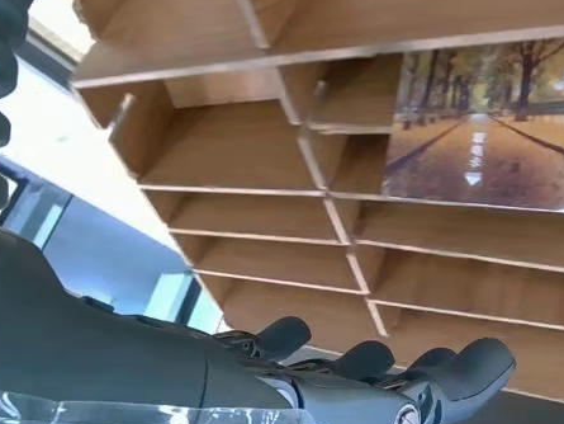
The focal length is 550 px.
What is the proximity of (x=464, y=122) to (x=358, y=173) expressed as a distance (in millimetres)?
50

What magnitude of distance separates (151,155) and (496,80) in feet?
0.536

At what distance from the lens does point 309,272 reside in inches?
9.51

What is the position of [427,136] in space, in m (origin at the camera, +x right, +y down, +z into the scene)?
(0.044, -0.022, 0.158)

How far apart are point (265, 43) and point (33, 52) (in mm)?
263

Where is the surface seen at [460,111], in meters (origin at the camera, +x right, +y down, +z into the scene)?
(0.052, -0.029, 0.153)

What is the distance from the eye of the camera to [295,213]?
0.230 metres

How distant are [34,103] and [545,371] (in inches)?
15.14

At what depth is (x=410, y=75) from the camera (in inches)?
6.55

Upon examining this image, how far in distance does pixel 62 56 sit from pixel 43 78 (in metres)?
0.021

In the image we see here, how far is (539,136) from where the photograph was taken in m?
0.136

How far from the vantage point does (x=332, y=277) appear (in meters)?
0.233

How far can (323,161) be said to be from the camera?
0.638 ft

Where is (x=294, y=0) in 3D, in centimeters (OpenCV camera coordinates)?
(0.5, -7.1, 18.7)

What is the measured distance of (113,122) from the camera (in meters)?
0.246

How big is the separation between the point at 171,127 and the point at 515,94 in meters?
0.169

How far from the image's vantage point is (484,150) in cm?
14.5

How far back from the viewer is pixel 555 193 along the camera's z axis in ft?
0.428
